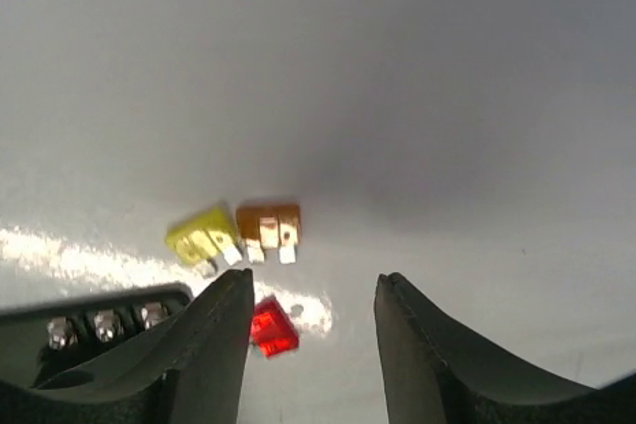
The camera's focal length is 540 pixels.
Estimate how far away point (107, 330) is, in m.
0.170
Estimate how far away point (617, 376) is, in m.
0.199
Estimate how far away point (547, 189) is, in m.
0.167
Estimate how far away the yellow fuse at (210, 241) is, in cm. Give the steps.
Physical size ≈ 2.0 cm
Endpoints: (179, 257), (234, 230)
Size in the image = √((234 - 179)² + (257 - 230)²) = 61 px
Distance from the camera = focal length × physical size / size in the image = 540 × 2.0 / 61 = 17.7 cm
